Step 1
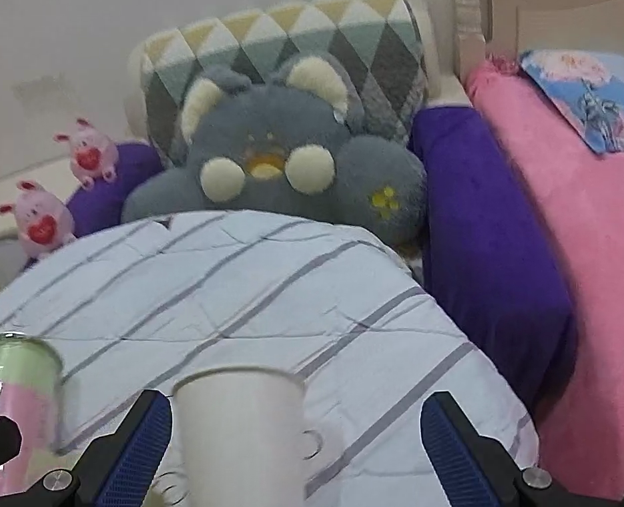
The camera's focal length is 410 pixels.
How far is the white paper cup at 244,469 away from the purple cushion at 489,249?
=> roughly 442 mm
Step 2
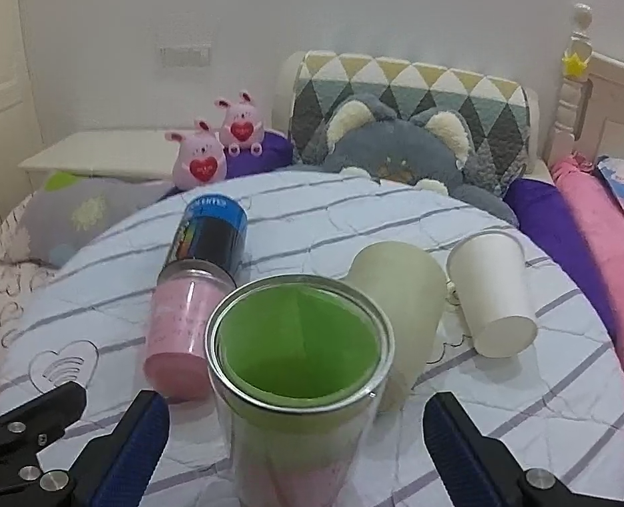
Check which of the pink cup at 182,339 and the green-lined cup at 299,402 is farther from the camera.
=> the pink cup
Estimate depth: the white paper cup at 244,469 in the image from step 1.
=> roughly 157 mm
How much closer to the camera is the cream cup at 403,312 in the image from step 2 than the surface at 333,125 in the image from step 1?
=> 527 mm
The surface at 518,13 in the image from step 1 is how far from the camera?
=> roughly 816 mm
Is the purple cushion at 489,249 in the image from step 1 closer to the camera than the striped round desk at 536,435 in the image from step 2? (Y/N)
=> N
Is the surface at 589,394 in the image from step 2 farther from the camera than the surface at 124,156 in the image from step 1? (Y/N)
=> N
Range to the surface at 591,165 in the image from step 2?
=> roughly 1054 mm
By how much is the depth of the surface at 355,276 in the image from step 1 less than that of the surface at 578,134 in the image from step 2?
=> 747 mm
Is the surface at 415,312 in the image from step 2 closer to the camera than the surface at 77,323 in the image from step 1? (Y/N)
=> Y
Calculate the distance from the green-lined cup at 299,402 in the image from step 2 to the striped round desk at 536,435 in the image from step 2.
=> roughly 212 mm
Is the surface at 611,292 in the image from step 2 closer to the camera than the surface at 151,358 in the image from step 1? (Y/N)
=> N
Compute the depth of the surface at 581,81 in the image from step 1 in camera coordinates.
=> roughly 701 mm
